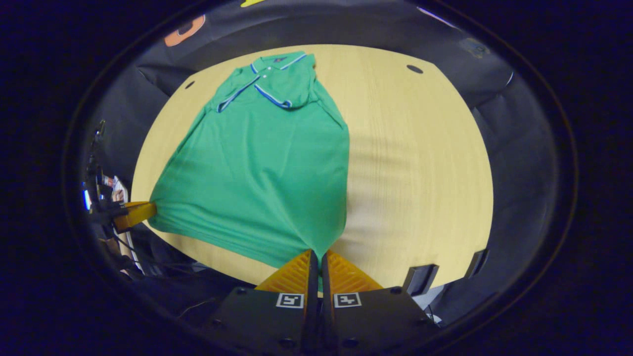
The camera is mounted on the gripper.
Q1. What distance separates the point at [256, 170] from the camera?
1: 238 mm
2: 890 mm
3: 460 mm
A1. 1

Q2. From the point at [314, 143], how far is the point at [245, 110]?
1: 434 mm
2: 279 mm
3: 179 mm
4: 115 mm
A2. 3

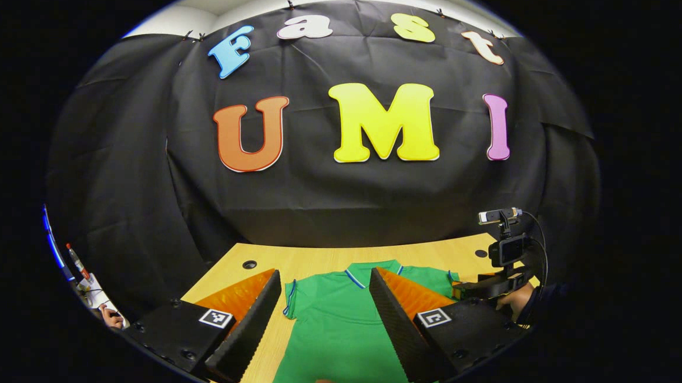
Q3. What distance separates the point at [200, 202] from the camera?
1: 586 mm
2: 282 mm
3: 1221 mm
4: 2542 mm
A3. 1

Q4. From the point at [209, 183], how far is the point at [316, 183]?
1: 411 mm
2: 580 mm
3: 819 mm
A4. 1

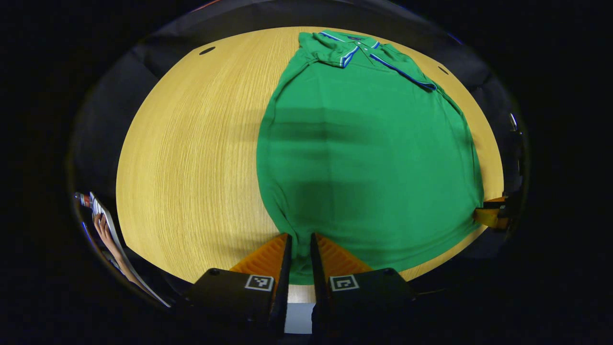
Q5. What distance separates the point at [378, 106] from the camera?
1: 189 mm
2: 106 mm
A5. 1

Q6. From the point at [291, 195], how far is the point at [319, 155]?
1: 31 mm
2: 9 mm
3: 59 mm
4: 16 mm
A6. 3

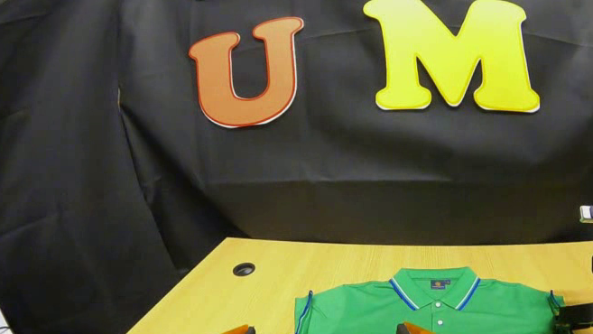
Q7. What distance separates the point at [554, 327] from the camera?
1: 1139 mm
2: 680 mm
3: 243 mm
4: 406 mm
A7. 3

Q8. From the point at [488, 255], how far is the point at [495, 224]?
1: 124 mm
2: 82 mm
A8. 2

